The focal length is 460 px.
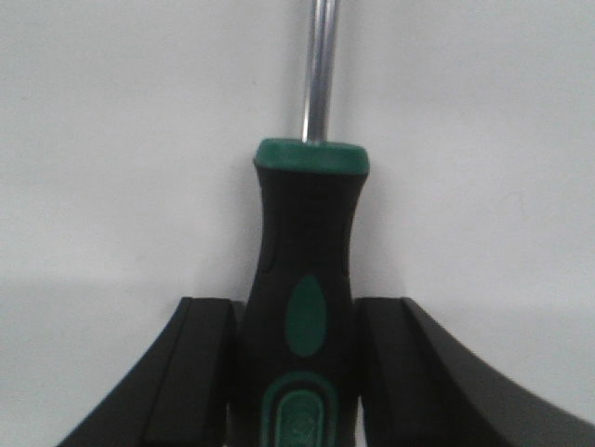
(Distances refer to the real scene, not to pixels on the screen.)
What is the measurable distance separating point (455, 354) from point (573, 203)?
0.067m

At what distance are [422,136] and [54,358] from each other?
0.371 feet

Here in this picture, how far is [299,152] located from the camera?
3.84 inches

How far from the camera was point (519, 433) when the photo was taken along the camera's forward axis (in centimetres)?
5.9

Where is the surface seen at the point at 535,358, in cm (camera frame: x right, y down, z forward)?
(6.7, 4.2, 12.9)

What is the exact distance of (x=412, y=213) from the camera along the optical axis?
12.6 cm

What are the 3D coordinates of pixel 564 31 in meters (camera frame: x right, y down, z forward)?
(0.069, -0.045, 0.119)

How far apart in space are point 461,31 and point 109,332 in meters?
0.120

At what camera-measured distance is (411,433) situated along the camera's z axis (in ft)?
0.251

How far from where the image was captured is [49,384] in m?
0.121

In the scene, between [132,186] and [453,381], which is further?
[132,186]

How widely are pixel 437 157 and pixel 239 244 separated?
5.8 cm

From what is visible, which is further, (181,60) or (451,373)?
(181,60)

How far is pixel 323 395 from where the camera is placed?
0.318ft

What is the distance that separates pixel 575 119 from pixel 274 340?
0.097 meters

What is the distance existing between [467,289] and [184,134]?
8.6 centimetres

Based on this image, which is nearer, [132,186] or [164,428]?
[164,428]

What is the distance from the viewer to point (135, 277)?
12.4 cm

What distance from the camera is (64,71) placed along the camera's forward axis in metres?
0.115

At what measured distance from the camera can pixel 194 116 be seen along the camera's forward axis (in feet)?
0.387

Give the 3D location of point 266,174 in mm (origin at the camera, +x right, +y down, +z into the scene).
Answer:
(-6, -7, 99)
